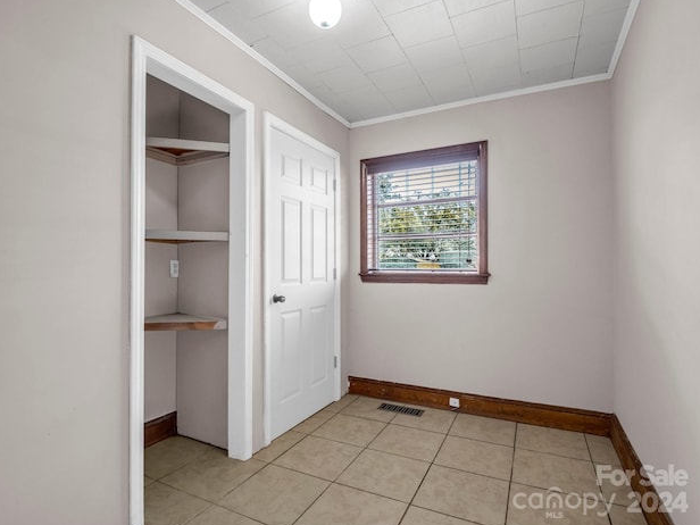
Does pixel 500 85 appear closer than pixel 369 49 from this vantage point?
No

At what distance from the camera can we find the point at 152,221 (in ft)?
8.68

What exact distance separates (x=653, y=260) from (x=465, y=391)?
1.81m

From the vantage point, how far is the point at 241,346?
241 cm

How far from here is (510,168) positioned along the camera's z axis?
3.05 m

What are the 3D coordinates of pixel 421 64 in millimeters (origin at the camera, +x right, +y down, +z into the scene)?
(493, -1378, 2630)

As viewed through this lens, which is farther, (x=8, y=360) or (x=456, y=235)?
(x=456, y=235)

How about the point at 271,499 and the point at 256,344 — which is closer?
the point at 271,499

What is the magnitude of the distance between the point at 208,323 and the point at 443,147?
2376 millimetres

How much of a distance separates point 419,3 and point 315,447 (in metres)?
2.77

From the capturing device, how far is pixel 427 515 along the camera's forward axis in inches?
74.3

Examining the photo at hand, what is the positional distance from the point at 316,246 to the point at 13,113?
2.12 metres

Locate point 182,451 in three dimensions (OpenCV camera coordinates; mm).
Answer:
(-1109, 1251, 2527)

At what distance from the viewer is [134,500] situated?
1.74 meters

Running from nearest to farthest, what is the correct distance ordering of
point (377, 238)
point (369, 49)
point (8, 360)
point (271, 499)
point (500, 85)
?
point (8, 360), point (271, 499), point (369, 49), point (500, 85), point (377, 238)

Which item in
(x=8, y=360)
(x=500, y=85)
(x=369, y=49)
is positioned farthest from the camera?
(x=500, y=85)

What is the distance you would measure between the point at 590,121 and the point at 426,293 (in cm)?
180

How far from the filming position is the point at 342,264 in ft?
11.7

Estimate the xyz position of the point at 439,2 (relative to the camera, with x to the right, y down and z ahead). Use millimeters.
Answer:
(477, -1389, 2023)

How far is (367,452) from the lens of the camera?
2.52 m

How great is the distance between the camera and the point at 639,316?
209 centimetres

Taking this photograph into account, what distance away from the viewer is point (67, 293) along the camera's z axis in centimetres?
151

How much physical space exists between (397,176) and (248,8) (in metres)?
1.89
